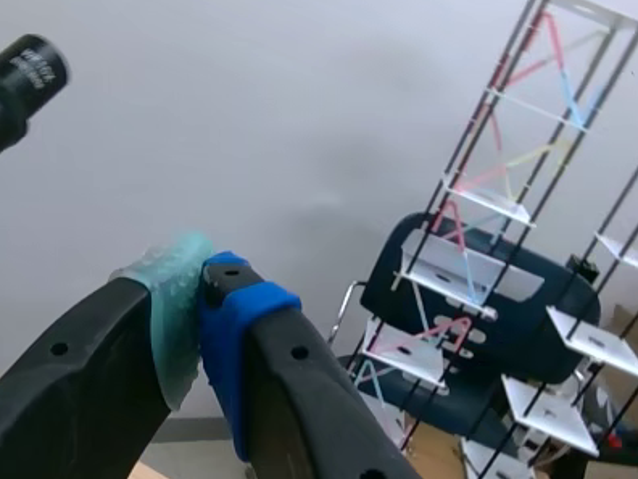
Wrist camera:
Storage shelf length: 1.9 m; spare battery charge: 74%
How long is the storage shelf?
1.9 m
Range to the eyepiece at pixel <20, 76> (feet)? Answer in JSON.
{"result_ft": 0.8}
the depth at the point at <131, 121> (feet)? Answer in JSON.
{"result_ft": 3.7}
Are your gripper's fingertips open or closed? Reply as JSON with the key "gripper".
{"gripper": "closed"}
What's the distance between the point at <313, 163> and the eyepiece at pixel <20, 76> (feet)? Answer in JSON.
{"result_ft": 3.6}
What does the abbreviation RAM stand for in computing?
Random access memory
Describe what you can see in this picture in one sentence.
A gripper with teal and blue fingertip coverings is in front of a pale wall, with a dark chair, tall model towers of thin black rods and white plates, and part of a black cylinder with white lettering also in view.
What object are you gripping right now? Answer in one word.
Nothing
